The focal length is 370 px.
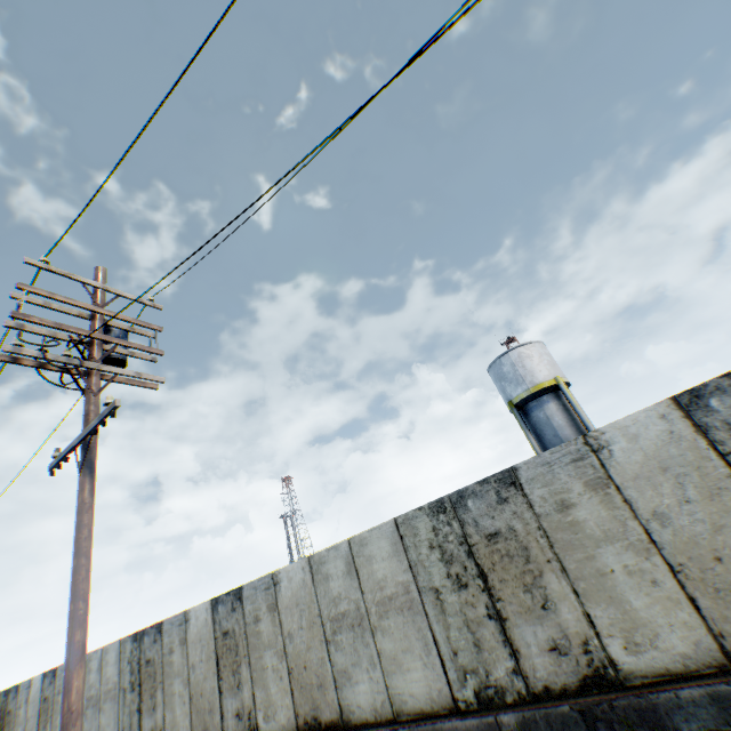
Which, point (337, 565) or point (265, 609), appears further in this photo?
point (265, 609)

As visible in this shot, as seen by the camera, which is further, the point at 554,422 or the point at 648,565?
the point at 554,422

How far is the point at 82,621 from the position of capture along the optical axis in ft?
14.9

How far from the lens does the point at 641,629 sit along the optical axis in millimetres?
4703

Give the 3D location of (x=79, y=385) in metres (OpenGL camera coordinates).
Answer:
(-4.85, -0.34, -6.20)

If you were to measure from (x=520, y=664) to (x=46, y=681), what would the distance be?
18.2 meters

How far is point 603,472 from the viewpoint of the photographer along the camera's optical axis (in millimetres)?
5336

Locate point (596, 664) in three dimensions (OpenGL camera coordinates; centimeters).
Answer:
(308, -398, -487)

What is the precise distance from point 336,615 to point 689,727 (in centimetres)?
538

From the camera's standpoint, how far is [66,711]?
161 inches

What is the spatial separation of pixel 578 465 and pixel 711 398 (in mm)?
1869

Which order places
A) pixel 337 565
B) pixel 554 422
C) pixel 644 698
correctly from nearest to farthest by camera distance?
pixel 644 698 → pixel 337 565 → pixel 554 422

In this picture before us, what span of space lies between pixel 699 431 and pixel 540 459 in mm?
2012

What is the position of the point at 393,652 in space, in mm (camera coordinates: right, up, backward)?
(496, -5087, -6473)

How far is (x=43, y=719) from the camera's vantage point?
13172 millimetres

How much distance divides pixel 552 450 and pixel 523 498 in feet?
2.94

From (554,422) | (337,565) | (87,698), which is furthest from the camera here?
(554,422)

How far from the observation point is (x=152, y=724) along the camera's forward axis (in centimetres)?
971

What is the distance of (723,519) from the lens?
14.8 feet

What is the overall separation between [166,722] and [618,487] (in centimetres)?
1225

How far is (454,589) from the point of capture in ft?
20.1

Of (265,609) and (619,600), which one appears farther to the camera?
(265,609)

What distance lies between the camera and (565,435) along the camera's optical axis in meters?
21.4
